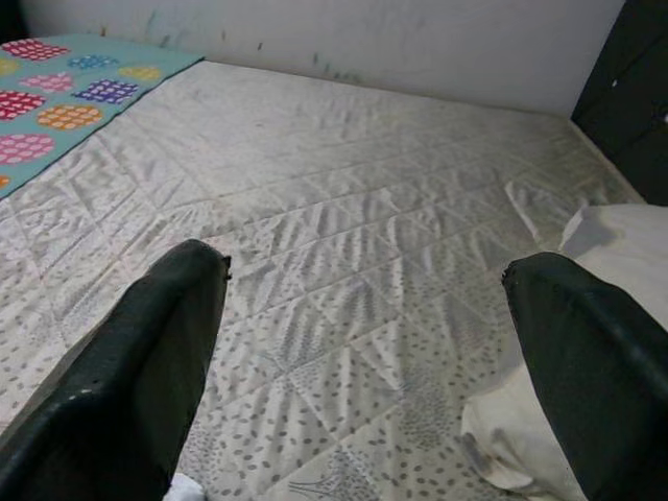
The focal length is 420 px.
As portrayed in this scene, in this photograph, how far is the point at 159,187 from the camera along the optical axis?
77.6cm

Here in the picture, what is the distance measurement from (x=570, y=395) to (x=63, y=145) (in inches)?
39.54

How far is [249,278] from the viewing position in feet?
2.031

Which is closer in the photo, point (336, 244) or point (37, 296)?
point (37, 296)

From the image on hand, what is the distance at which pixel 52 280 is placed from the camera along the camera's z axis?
1.888ft

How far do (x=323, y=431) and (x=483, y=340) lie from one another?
26.3 centimetres

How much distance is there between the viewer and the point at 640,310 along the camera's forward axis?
0.070 m

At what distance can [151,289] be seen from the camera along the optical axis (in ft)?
0.240

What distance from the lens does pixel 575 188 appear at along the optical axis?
981 millimetres

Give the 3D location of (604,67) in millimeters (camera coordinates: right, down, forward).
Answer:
(778, -519, 1189)

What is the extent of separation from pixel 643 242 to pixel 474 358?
273mm

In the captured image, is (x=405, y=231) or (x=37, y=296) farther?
(x=405, y=231)

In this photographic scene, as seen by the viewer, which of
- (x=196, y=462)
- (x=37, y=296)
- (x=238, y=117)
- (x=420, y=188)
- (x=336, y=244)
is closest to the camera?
(x=196, y=462)

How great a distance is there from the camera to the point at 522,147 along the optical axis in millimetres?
1123

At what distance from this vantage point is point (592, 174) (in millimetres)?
1044

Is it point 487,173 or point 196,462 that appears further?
point 487,173

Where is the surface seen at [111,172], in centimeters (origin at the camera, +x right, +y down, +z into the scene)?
(-41.5, -14.6, 79.7)

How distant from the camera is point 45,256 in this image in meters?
0.610

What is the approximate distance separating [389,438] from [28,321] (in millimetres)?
454

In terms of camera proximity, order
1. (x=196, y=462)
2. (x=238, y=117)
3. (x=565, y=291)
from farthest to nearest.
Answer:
1. (x=238, y=117)
2. (x=196, y=462)
3. (x=565, y=291)

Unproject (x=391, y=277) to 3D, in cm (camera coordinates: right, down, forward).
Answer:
(9.5, 4.3, 65.9)

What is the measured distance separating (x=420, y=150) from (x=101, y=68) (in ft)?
2.991

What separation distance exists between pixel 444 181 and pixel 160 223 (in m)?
0.586
